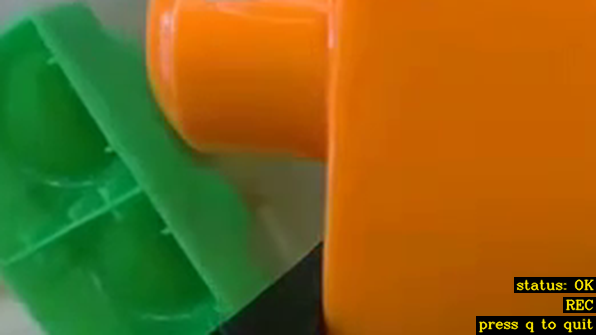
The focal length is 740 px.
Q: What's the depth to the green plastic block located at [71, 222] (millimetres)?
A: 135 mm
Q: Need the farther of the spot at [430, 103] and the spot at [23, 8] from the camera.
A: The spot at [23, 8]
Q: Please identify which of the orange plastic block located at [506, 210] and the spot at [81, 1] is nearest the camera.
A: The orange plastic block located at [506, 210]
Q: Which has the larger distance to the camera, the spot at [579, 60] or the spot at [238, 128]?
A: The spot at [238, 128]
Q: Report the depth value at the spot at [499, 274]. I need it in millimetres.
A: 76 mm
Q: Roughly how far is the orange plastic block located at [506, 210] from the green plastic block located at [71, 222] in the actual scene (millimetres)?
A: 86 mm
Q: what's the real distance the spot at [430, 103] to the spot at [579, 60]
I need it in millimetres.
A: 15 mm
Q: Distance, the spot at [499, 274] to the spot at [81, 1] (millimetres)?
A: 114 mm
